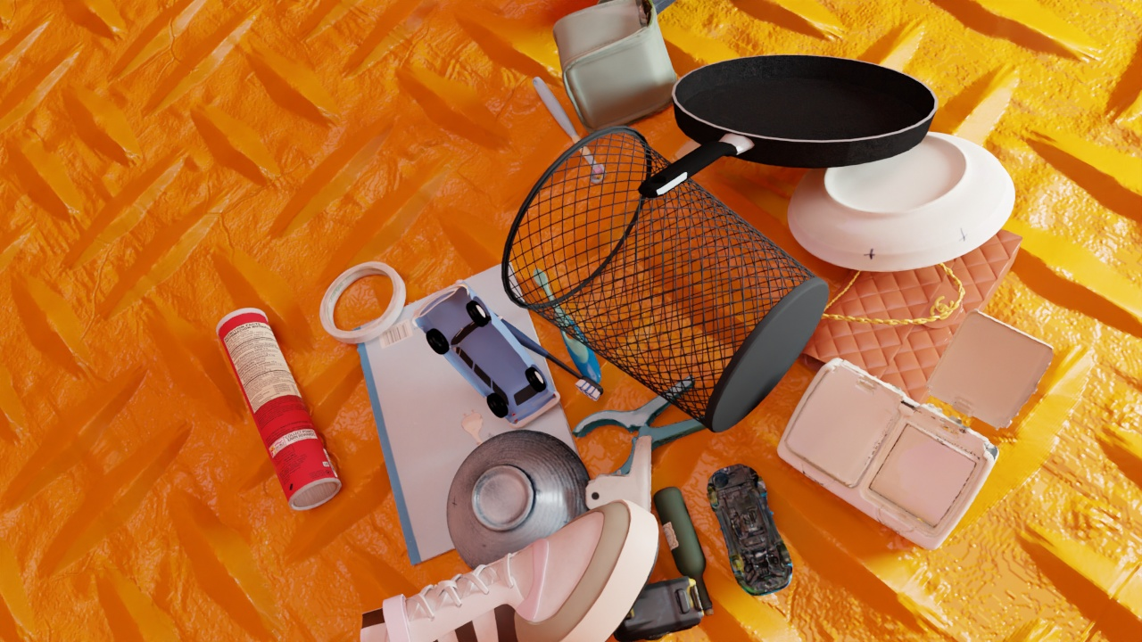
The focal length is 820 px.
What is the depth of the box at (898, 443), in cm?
61.9
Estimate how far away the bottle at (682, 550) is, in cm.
67.4
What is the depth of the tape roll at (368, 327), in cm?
84.4
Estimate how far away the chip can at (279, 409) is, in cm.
81.2
